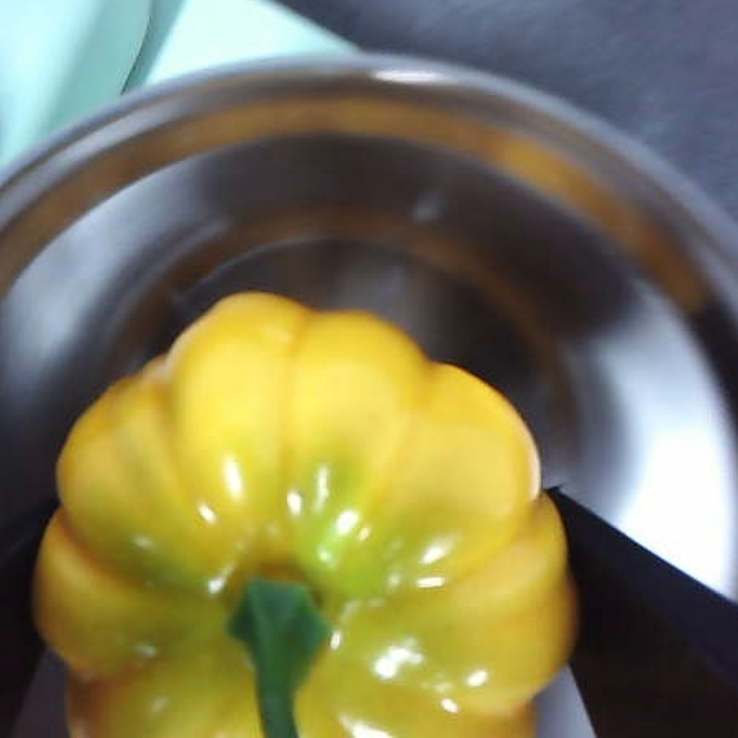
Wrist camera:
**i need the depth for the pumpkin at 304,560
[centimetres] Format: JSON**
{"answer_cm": 9.1}

